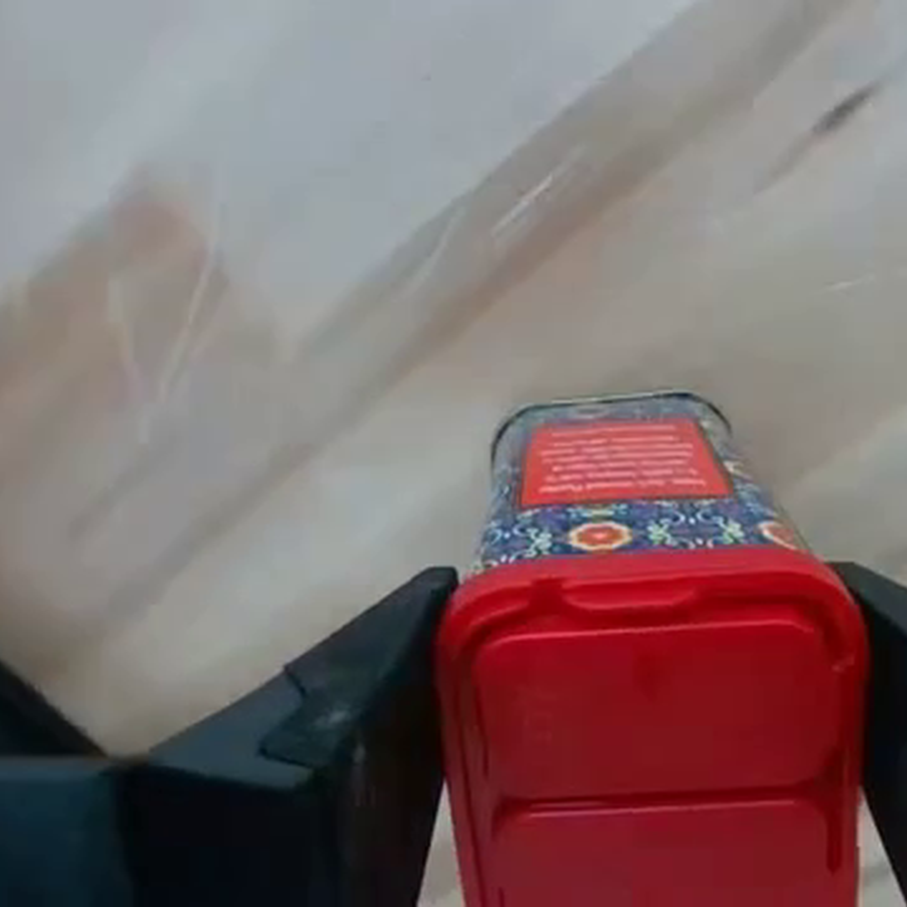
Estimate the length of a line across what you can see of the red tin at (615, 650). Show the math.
Actual span: about 4.3 cm
Endpoints: (437, 650), (865, 650)
Apparent span = 865 - 437 = 428 px
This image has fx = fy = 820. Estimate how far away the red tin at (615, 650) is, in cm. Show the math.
Depth = focal length * actual span / apparent span = 820 * 4.3 / 428 = 8.2 cm
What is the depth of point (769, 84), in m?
0.148
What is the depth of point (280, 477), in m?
0.180
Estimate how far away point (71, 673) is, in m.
0.200
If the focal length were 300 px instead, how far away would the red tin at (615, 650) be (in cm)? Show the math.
Depth = focal length * actual span / apparent span = 300 * 4.3 / 428 = 3.0 cm
